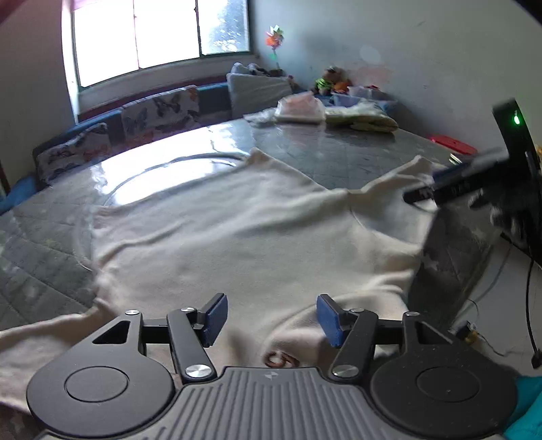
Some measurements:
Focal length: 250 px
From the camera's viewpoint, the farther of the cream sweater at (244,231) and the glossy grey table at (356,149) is the glossy grey table.
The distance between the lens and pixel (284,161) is 398 millimeters.
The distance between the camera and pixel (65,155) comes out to 1233 millimeters.
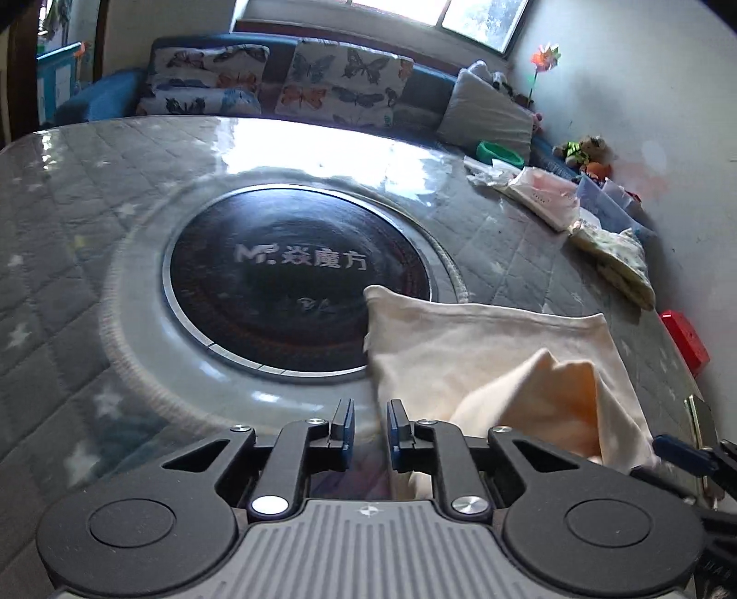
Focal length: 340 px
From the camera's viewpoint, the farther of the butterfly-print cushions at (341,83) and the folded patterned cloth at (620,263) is the butterfly-print cushions.
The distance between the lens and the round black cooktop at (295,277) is 265 millimeters.
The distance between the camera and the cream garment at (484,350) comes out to 250 millimeters.
